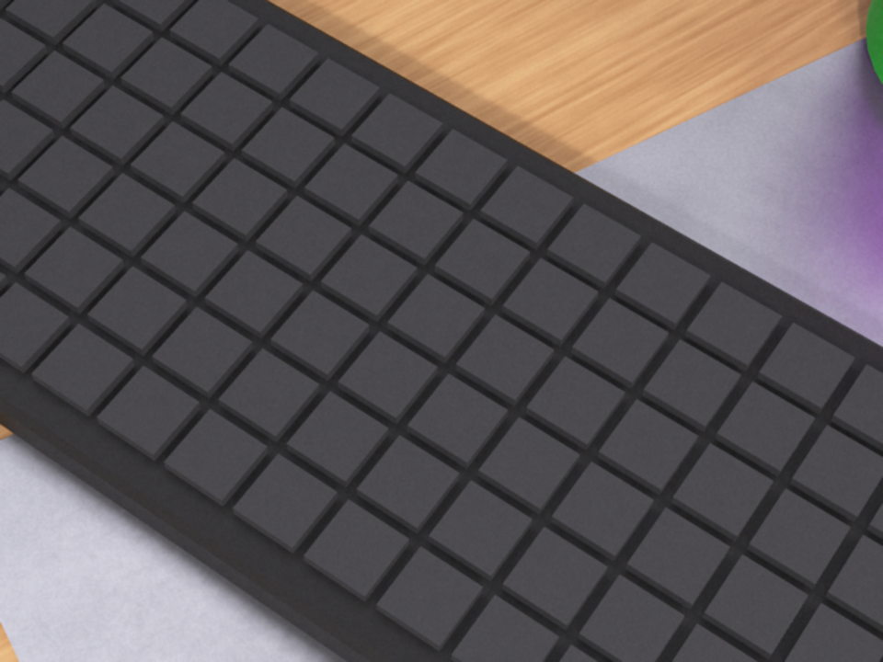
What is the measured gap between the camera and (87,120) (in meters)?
0.424

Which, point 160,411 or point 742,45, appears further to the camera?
point 742,45

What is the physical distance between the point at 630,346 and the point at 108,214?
126 mm

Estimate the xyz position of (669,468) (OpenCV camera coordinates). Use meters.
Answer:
(0.050, 0.030, 0.379)

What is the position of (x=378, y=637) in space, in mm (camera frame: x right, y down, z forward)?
(-13, 64, 361)

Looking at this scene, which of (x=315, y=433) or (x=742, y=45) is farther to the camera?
(x=742, y=45)

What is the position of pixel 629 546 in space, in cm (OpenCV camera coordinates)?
(4.0, 4.6, 37.3)

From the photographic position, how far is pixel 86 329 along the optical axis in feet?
1.292

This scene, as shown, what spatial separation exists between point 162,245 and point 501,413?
90mm

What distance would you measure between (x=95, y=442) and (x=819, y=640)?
16.1cm

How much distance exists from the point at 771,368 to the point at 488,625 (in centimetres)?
9.0

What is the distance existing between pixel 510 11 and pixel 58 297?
14.9 cm

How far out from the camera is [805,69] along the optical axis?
0.458 m

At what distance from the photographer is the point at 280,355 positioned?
0.395m

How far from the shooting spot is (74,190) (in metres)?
0.413

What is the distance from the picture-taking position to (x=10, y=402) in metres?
0.387

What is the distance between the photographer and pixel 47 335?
393 millimetres

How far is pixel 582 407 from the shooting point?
0.386 m

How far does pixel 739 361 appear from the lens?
394 millimetres

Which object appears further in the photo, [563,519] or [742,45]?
[742,45]
